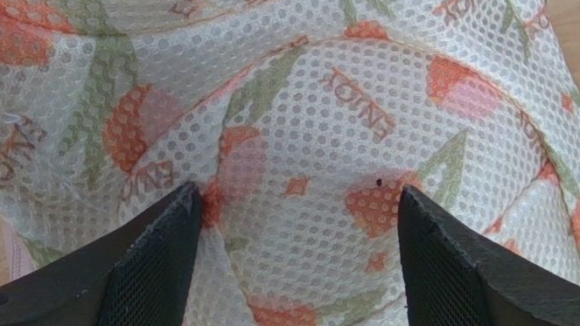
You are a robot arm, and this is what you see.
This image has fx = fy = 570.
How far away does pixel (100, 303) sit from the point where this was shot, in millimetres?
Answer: 80 mm.
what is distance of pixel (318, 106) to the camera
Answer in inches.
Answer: 5.5 in.
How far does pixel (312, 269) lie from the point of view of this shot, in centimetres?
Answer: 15.0 cm.
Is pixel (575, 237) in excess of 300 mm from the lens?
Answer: No.
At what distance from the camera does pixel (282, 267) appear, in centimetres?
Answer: 14.9 cm.
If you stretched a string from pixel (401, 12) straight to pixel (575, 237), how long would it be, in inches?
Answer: 3.7 in.
